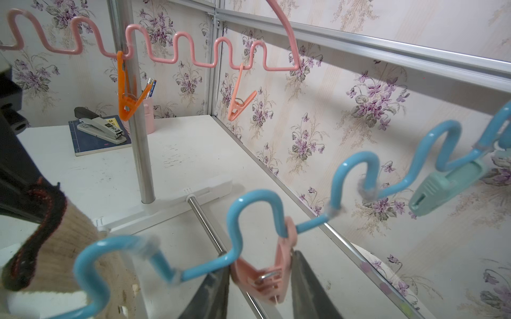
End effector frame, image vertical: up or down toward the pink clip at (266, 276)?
down
